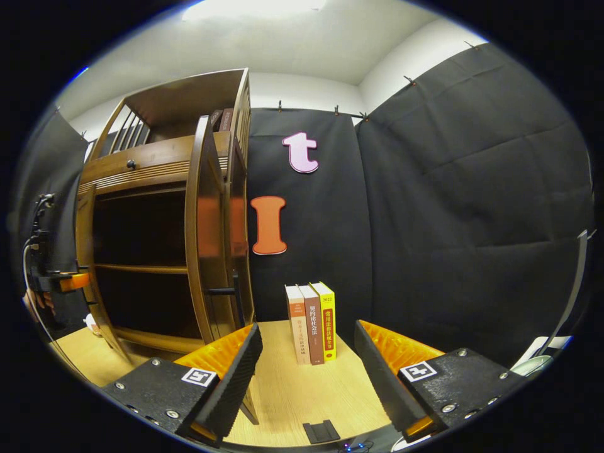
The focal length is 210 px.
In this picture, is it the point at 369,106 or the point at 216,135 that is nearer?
the point at 216,135

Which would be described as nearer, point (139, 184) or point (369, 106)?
point (139, 184)

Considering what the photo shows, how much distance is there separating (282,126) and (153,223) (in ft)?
3.147

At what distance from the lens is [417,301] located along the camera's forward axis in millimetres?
723

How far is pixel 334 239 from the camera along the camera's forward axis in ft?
3.444

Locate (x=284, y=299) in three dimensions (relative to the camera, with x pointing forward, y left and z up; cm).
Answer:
(97.4, 9.3, -43.0)

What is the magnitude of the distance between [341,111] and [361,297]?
1.423m

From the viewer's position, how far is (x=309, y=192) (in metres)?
1.069

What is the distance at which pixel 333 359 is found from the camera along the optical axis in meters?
0.514

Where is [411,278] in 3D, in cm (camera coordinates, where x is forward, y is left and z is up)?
(78.0, -49.4, -26.2)

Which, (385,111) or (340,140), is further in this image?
(340,140)

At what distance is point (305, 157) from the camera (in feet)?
3.587

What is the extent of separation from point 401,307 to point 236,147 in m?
1.014

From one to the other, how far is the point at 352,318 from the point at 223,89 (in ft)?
4.729

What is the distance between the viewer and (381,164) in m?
1.023

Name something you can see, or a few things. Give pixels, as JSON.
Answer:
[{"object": "counter", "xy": [302, 390]}]

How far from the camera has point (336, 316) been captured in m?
0.986

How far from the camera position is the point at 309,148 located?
1.114 m
